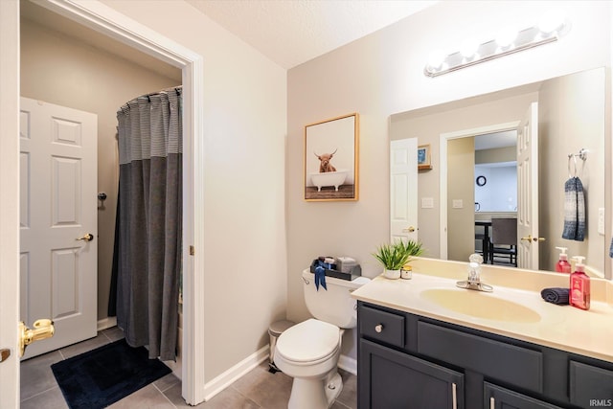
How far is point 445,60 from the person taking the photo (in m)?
1.46

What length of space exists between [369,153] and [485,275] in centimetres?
100

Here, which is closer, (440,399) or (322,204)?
(440,399)

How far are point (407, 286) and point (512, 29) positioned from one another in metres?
1.42

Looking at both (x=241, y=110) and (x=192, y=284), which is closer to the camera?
(x=192, y=284)

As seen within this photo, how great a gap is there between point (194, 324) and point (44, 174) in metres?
1.76

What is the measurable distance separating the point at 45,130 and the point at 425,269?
3.00 meters

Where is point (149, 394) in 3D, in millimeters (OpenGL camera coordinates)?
(-1002, -1213, -1618)

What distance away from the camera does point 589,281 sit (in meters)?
1.05

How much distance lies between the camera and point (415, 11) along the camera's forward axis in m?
1.56

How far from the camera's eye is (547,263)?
1247 millimetres

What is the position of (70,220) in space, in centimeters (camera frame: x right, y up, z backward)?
(-199, -14, -213)

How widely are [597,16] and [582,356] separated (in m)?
1.42

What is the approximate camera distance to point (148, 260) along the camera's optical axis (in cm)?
186

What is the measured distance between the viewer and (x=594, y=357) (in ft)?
2.50

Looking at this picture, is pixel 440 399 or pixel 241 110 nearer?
pixel 440 399

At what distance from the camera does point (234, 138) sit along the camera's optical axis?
1.79m

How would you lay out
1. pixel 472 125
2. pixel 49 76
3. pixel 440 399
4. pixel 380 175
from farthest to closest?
pixel 49 76 > pixel 380 175 > pixel 472 125 > pixel 440 399

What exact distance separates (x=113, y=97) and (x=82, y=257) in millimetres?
1507

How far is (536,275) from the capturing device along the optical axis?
1.25 m

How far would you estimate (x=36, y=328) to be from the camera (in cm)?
62

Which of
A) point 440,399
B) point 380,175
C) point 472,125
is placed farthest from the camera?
point 380,175

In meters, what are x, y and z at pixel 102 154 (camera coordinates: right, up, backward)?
(-1.93, 0.47, -2.39)
